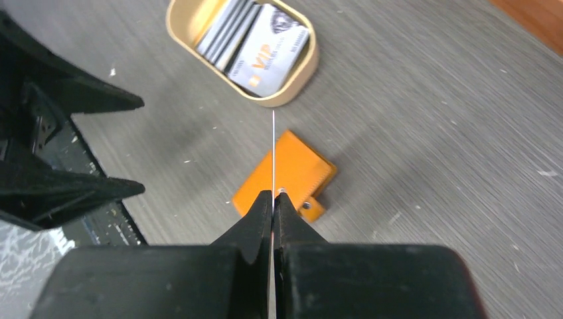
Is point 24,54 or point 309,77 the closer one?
point 24,54

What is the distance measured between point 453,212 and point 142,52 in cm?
43.9

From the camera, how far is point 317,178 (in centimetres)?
27.9

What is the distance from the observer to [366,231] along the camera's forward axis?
30.0 centimetres

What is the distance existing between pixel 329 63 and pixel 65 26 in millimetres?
441

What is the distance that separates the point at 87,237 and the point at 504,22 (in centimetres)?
56.7

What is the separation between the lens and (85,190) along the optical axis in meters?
0.221

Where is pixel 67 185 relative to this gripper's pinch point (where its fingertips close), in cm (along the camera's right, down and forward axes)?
(-14.9, -0.2, 5.6)

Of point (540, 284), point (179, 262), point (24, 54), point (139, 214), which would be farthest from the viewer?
point (139, 214)

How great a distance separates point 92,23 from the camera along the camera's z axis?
443 mm

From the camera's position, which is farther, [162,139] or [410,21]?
[162,139]

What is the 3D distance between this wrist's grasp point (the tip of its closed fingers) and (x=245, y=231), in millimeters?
59

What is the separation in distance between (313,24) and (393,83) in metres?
0.116

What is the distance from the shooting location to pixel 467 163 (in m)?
0.275

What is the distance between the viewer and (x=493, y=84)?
27.3 centimetres

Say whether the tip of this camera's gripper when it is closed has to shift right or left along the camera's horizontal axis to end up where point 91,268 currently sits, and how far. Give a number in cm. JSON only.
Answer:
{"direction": "left", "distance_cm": 1.8}

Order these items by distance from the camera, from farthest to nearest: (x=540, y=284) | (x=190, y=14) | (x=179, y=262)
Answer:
(x=190, y=14) > (x=540, y=284) > (x=179, y=262)

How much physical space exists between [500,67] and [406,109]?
92mm

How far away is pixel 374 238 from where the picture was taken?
0.297 m

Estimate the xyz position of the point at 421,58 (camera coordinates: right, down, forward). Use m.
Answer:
(0.149, -0.108, 0.294)

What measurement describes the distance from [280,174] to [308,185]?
34mm

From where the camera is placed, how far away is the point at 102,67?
431 millimetres

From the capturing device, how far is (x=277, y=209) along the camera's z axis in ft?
0.375

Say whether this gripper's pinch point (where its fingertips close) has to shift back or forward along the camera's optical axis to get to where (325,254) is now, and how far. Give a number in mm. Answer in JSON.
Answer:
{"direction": "back", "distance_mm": 116}

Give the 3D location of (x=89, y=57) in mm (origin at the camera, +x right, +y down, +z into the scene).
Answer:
(-292, -164, 440)

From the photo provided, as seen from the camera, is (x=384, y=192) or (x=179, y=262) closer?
(x=179, y=262)

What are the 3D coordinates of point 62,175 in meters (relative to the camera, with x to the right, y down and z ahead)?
(-0.156, 0.009, 0.205)
